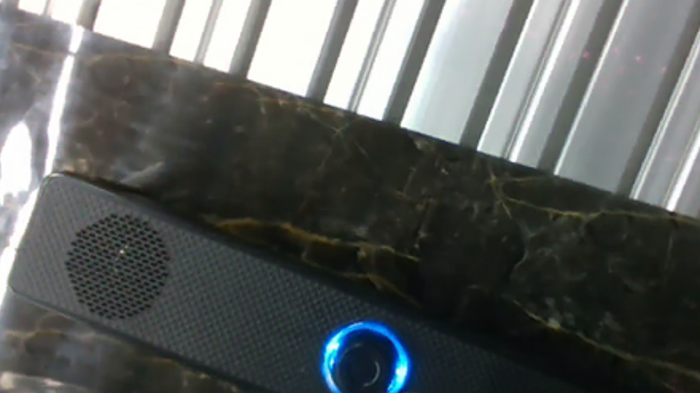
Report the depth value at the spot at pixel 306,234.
0.343 metres.
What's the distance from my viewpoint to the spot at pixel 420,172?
0.333 metres.
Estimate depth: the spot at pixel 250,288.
0.295 metres.
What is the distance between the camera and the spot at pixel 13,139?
0.360 metres.
